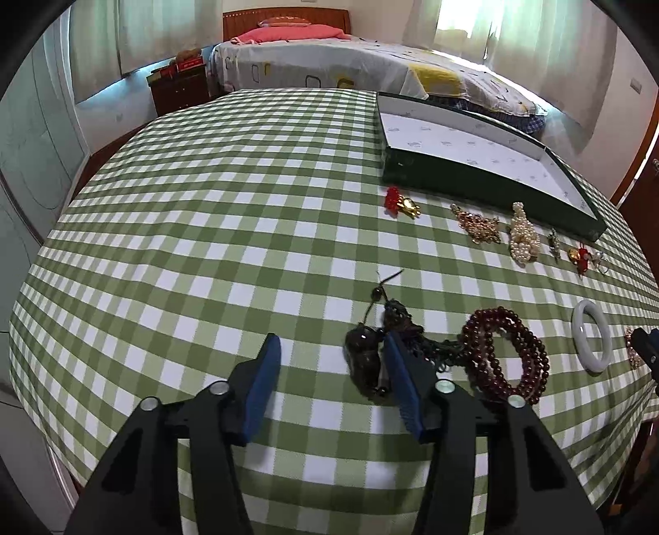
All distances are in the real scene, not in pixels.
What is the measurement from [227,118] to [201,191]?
0.200 m

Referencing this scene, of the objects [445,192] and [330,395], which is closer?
[330,395]

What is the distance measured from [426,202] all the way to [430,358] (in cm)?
13.6

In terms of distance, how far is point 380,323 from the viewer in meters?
0.137

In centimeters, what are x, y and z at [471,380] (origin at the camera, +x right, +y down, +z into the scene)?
(7.8, 5.8, 11.7)

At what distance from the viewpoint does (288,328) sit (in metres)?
0.133

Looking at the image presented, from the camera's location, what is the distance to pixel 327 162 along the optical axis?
0.226 m

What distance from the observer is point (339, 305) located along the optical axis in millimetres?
142

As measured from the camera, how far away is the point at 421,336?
124 mm

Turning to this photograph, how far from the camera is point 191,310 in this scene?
13.4 centimetres

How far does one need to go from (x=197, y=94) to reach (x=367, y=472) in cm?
226.2

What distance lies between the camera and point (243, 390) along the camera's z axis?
0.243 ft

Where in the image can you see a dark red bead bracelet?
[506, 353]

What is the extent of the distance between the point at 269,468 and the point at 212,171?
0.247m

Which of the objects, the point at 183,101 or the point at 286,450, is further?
the point at 183,101

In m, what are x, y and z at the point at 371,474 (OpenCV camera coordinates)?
(0.018, 0.093, 0.091)

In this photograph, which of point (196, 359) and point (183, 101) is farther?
point (183, 101)

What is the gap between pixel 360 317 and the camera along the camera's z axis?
138mm

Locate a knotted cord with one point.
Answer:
[363,358]
